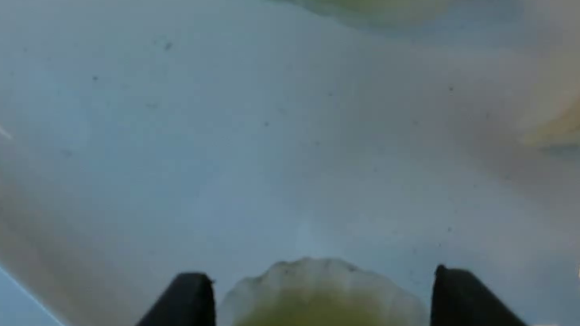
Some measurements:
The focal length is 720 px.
[request] Checking: how far is the spot at pixel (127, 82) from my camera right now?
[reply] 16.2 cm or so.
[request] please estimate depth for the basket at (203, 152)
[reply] I can't see the basket here.
[request] does the spot at pixel (543, 167) sit closer to the lens than the spot at pixel (242, 235) does
Answer yes or no.
[reply] Yes.
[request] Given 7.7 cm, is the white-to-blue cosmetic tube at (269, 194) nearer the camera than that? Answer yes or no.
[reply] No white-to-blue cosmetic tube in view, so I can't say.
[request] Can you see a plate? Answer yes or no.
[reply] Yes.
